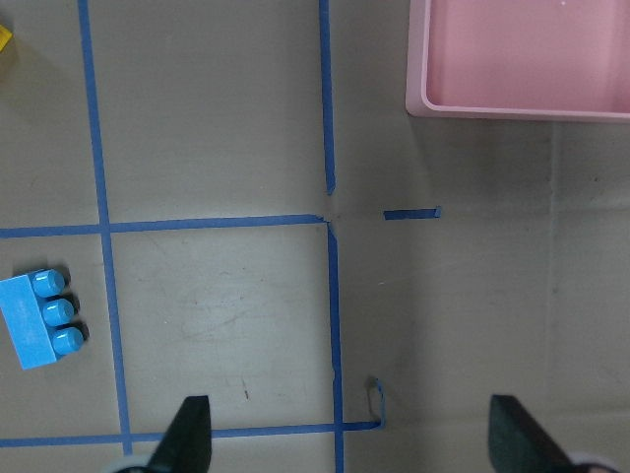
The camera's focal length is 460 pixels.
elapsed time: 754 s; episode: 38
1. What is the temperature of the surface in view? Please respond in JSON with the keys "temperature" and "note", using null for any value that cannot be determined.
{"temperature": null, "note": "The temperature of the surface cannot be determined from a photo."}
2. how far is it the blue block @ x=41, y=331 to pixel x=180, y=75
approx 12 inches
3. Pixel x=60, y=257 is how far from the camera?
19 inches.
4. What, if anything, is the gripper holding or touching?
The gripper does not appear to be holding or touching anything.
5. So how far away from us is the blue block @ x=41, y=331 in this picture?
Close to 18 inches.
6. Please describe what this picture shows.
The picture shows a grey surface marked with strips of blue tape, with a blue toy block at the left, part of a yellow object at the upper left corner, a pink tray at the upper right, and dark gripper fingers at the bottom edge.
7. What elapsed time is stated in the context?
754 s
